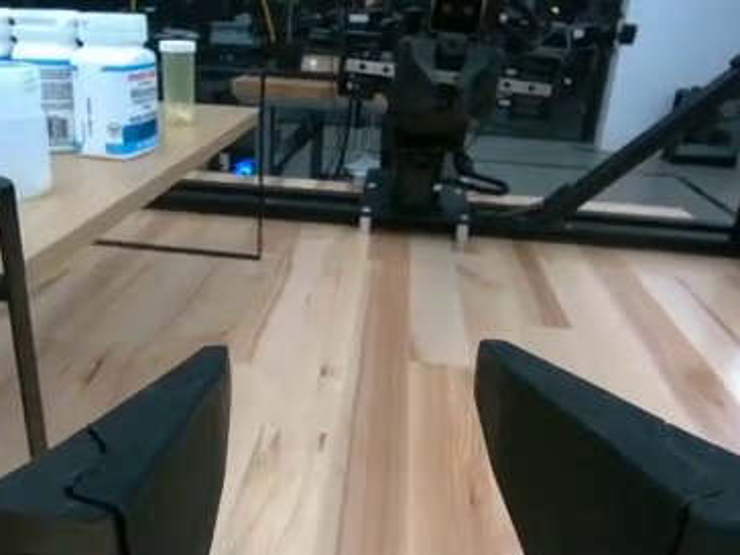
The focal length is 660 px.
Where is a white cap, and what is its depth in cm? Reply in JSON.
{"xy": [114, 29], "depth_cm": 38.6}
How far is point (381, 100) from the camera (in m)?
0.595
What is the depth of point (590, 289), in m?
0.608
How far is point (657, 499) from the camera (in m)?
0.060
